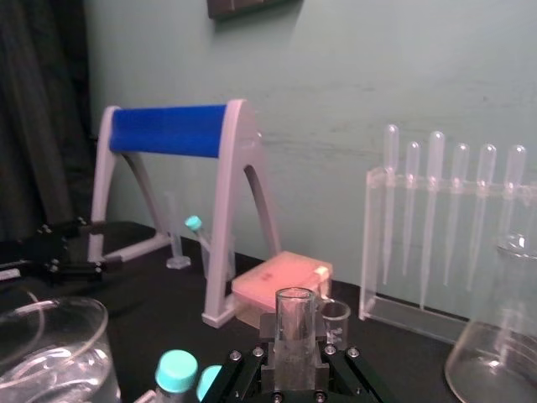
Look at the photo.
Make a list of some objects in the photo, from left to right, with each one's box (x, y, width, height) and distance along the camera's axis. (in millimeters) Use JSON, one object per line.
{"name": "clear glass beaker", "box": [0, 297, 121, 106], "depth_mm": 262}
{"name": "tube with turquoise cap", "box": [155, 350, 43, 53], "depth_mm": 184}
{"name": "small clear glass cup", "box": [319, 299, 32, 51], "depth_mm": 371}
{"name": "clear plastic pipette rack", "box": [359, 132, 178, 211], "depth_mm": 380}
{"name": "plastic transfer pipette", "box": [383, 125, 16, 159], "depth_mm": 358}
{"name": "plastic transfer pipette", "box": [403, 142, 17, 133], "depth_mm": 358}
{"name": "plastic transfer pipette", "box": [420, 131, 25, 178], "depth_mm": 344}
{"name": "plastic transfer pipette", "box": [444, 144, 25, 141], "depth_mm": 332}
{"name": "clear glass beaker", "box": [445, 235, 92, 168], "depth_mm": 310}
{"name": "plastic transfer pipette", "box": [467, 144, 29, 146], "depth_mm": 320}
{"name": "plastic transfer pipette", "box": [498, 145, 28, 94], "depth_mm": 304}

